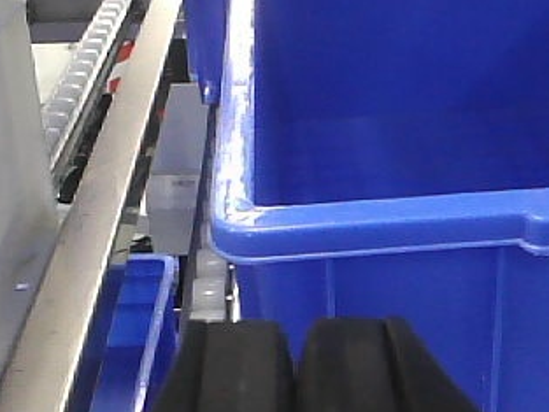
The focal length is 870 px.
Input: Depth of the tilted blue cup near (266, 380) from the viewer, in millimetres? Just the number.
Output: No tilted blue cup in this image
Input: Point (491, 209) nearer to the lens than point (520, 179)? (Y/N)
Output: Y
Input: is there a blue bin here
(Y/N)
Output: Y
Input: How far off is point (92, 134) from whoever took this picture, in millimetres? Just the number.
Output: 878
